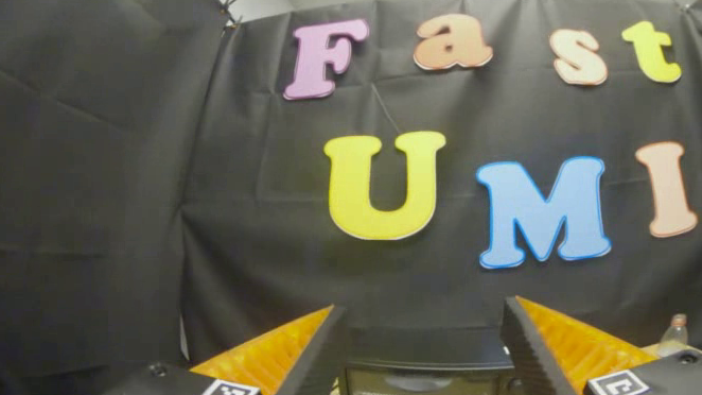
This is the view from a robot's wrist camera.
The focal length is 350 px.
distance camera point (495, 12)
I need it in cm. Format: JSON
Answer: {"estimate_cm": 100.2}
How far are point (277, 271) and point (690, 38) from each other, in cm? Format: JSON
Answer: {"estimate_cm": 187.2}
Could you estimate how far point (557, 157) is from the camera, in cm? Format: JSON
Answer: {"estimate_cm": 83.1}
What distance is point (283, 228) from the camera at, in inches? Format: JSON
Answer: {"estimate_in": 39.6}
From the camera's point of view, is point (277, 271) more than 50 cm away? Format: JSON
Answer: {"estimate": true}
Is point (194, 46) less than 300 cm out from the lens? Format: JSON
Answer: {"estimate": true}
